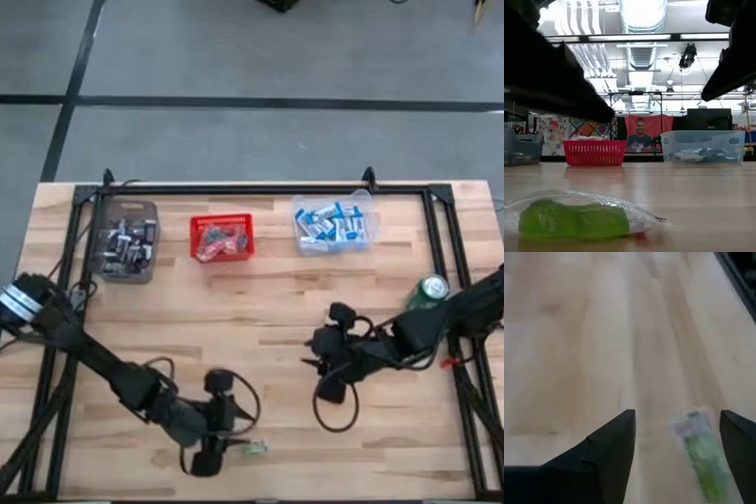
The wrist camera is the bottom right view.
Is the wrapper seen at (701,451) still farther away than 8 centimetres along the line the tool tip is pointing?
no
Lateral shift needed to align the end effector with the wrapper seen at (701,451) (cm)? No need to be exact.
2 right
